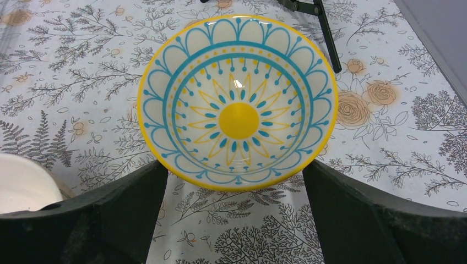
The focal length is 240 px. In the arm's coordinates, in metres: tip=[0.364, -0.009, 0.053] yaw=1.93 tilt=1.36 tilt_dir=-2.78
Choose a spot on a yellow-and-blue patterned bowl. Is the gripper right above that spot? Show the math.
Yellow-and-blue patterned bowl: pixel (237, 96)
Where the gripper would land: (234, 164)
Gap right in the image ≈ 0.002 m
Gap up in the image ≈ 0.050 m
Image right, in the arm's axes = (cos(yaw), sin(yaw)) = (cos(1.93), sin(1.93)) = (-0.352, 0.936)
Image up, in the arm's axes = (-sin(yaw), cos(yaw)) = (-0.936, -0.352)
Move = gap right · image right + gap up · image up = 0.002 · (-0.352, 0.936) + 0.050 · (-0.936, -0.352) = (-0.048, -0.016) m
Target = tip + move = (0.364, -0.009) + (-0.048, -0.016) = (0.316, -0.025) m
Distance to move = √((-0.048)² + (-0.016)²) = 0.051 m
Lined up (within 0.02 m)? 0.051 ≥ 0.02, so no
